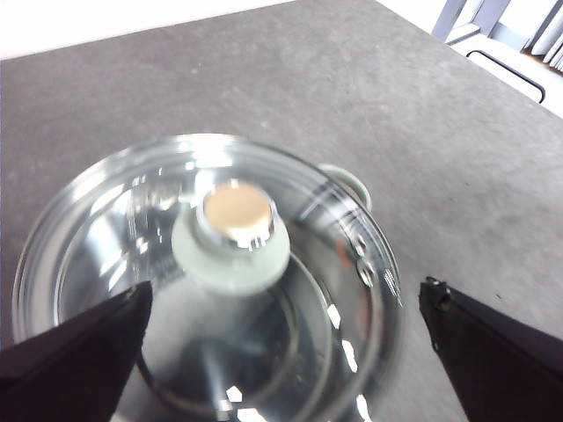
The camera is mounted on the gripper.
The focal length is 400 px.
[request] Must the end effector translate rightward to align with the lid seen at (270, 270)? (yes/no)
[reply] no
[request] If the end effector travels 4 centimetres straight along where it's pointed, does it stop short of the lid? (yes/no)
[reply] yes
